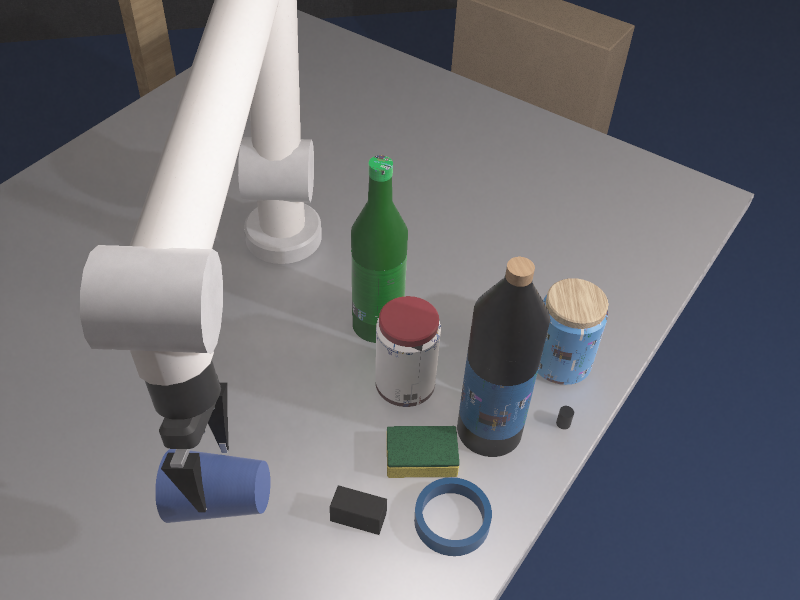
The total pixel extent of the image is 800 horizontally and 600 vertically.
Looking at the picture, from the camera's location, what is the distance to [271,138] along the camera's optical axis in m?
1.22

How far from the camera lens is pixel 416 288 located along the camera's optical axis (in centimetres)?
131.9

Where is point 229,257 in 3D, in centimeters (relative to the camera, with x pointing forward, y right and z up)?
(135.2, -27.1, 6.7)

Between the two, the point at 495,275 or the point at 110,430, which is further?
the point at 495,275

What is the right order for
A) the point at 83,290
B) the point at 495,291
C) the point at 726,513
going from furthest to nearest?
the point at 726,513, the point at 495,291, the point at 83,290

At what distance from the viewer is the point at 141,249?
74.2 centimetres

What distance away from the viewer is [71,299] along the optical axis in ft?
4.20

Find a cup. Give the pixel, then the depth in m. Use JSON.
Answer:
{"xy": [220, 487], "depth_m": 0.867}

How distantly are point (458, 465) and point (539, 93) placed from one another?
176.8 cm

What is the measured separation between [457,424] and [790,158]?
2.28 meters

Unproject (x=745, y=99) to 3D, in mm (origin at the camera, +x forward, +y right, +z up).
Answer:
(3153, 1279, 742)

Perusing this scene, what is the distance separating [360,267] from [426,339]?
0.14 metres

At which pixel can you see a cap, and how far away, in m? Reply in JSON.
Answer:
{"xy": [565, 417], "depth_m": 1.131}

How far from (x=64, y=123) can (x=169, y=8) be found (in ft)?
2.25

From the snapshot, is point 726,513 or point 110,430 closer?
point 110,430

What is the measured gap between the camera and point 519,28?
2.49 meters

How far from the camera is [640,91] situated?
10.390 ft

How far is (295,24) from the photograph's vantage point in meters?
1.16

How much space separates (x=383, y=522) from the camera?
1049 mm
